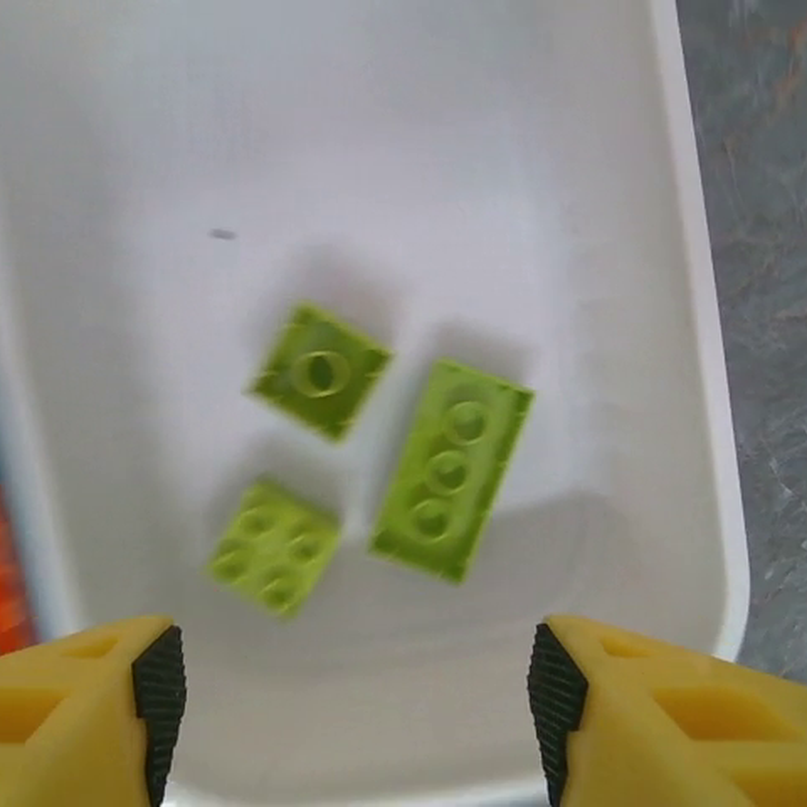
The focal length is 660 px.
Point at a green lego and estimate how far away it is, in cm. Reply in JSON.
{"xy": [473, 412], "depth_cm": 19.9}
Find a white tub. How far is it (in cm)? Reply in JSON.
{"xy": [466, 175], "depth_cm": 20.5}
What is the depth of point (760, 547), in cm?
21.5
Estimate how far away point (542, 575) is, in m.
0.211
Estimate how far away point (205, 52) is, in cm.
20.2
